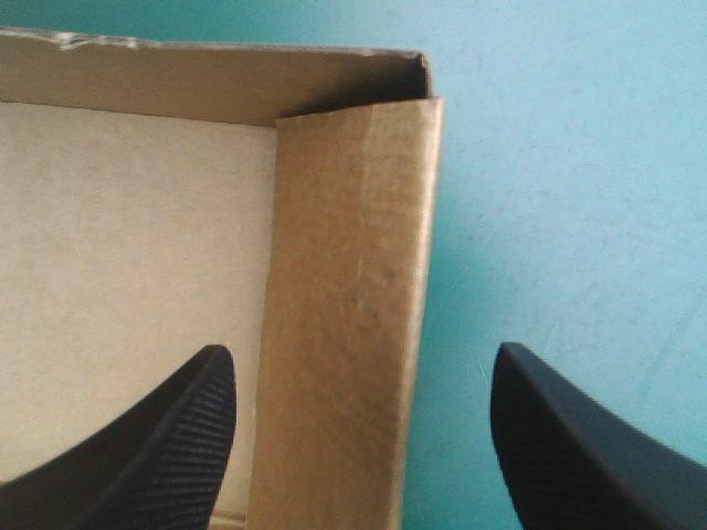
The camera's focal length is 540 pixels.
What depth would a depth sensor at the camera report for the spot at pixel (231,191)?
A. 0.107 m B. 0.482 m C. 0.227 m D. 0.050 m
Answer: C
What depth would a depth sensor at the camera report for the spot at pixel (554,510)?
A. 0.089 m B. 0.021 m C. 0.043 m
Answer: A
What depth would a depth sensor at the camera report for the spot at pixel (56,176)?
A. 0.488 m B. 0.112 m C. 0.234 m D. 1.020 m
Answer: C
What depth would a depth sensor at the camera report for the spot at pixel (349,30)?
A. 0.477 m B. 0.217 m
Answer: B
What depth would a depth sensor at the camera report for the spot at pixel (149,395)?
A. 0.096 m B. 0.045 m
Answer: A
What depth would a depth sensor at the camera report for the spot at pixel (508,152)?
A. 0.216 m B. 0.101 m C. 0.462 m D. 0.047 m
Answer: A
